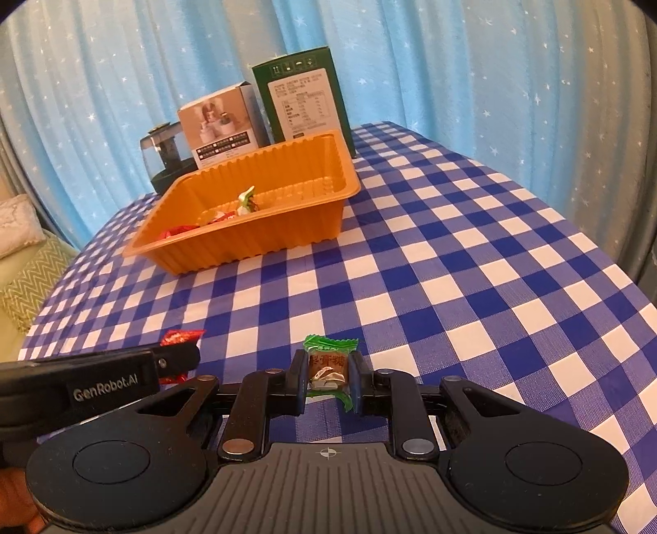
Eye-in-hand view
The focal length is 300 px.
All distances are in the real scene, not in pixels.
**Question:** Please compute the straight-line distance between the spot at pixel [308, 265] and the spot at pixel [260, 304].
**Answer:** about 0.063m

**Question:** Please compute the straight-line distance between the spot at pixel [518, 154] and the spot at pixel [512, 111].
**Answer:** about 0.129m

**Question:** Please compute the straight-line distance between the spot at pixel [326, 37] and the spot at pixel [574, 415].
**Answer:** about 0.818m

